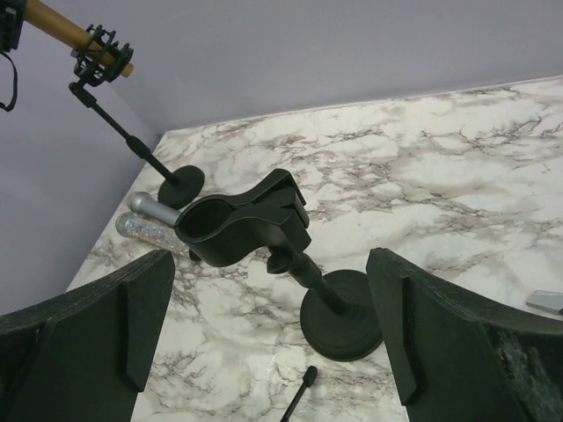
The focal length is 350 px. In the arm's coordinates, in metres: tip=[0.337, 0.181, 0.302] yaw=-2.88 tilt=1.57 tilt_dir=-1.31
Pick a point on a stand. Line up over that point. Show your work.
Stand: pixel (266, 215)
Spot straight below the gripper: (398, 396)
Offset right in the image ~ -0.028 m
Offset up in the image ~ 0.071 m
Image right, in the arm's axes = (cos(yaw), sin(yaw)) = (cos(-2.88), sin(-2.88)) = (-0.966, -0.259)
Image up, in the arm's axes = (-sin(yaw), cos(yaw)) = (0.259, -0.966)
Move = offset right * image right + offset up * image up = -0.028 * (-0.966, -0.259) + 0.071 * (0.259, -0.966) = (0.045, -0.061) m
Goal = tip + move = (0.337, 0.181) + (0.045, -0.061) = (0.382, 0.120) m
Distance to move = sqrt(0.045**2 + (-0.061)**2) = 0.076 m
Lined up to begin with (within 0.02 m)? 0.076 >= 0.02, so no
